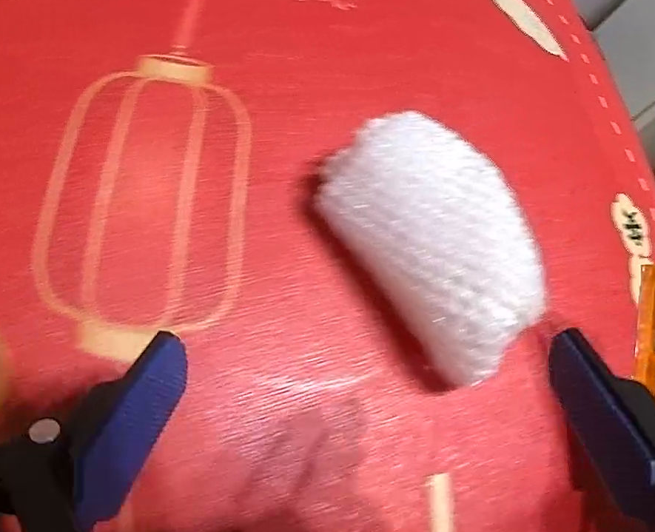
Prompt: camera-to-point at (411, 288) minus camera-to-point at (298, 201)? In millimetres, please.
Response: About -32 millimeters.

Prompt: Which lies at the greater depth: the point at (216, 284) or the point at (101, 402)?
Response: The point at (216, 284) sits farther back.

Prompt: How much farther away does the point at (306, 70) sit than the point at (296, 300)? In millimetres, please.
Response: That's about 48 millimeters.

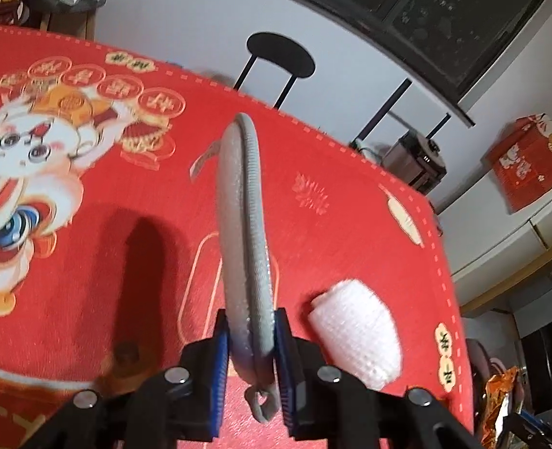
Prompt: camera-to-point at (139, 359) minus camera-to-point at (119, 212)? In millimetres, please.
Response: About -66 millimeters.

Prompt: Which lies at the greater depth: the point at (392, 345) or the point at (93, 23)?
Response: The point at (93, 23) sits farther back.

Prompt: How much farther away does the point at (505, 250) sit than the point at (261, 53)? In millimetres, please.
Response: That's about 389 millimeters.

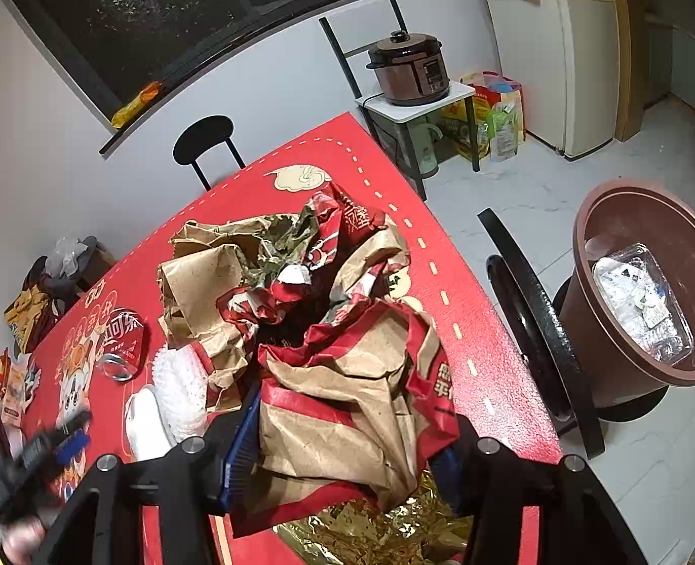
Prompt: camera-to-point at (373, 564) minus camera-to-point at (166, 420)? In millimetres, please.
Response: About -100 millimeters.

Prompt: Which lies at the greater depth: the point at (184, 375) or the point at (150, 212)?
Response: The point at (150, 212) sits farther back.

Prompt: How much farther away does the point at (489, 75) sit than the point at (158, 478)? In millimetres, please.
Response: That's about 1226 millimeters.

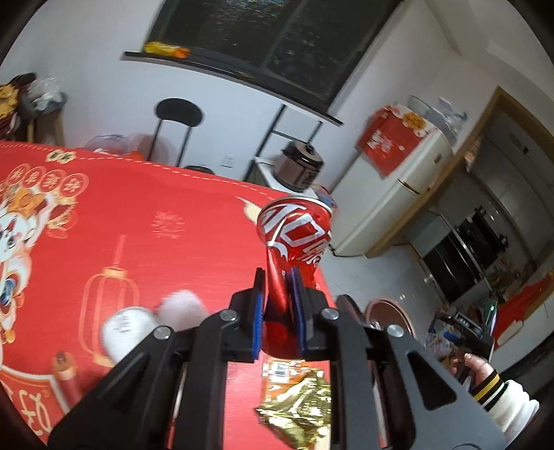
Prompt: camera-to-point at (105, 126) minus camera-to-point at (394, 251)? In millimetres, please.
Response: About -1692 millimeters.

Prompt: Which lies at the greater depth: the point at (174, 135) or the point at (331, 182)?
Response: The point at (331, 182) sits farther back.

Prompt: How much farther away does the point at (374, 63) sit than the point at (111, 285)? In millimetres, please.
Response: That's about 890 millimeters.

